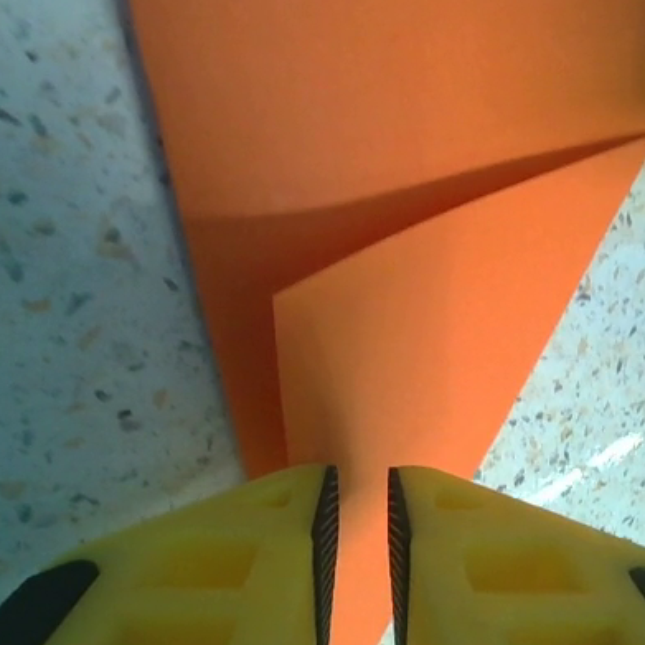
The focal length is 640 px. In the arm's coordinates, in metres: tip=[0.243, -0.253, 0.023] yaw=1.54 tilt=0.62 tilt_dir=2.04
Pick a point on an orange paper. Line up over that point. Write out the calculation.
Orange paper: at (400, 55)
Spot straight below the gripper: (321, 458)
Gap right in the picture ≈ 0.014 m
Gap up in the picture ≈ 0.063 m
Picture right, in the arm's axes = (cos(yaw), sin(yaw)) = (cos(1.54), sin(1.54)) = (0.031, 1.000)
Picture up, in the arm's axes = (-sin(yaw), cos(yaw)) = (-1.000, 0.031)
Move = gap right * picture right + gap up * picture up = 0.014 * (0.031, 1.000) + 0.063 * (-1.000, 0.031) = (-0.063, 0.016) m
Target = tip + move = (0.243, -0.253) + (-0.063, 0.016) = (0.180, -0.237) m
Length of the move = sqrt((-0.063)^2 + 0.016^2) = 0.065 m
Lined up before moving (within 0.02 m)? 0.065 >= 0.02, so no
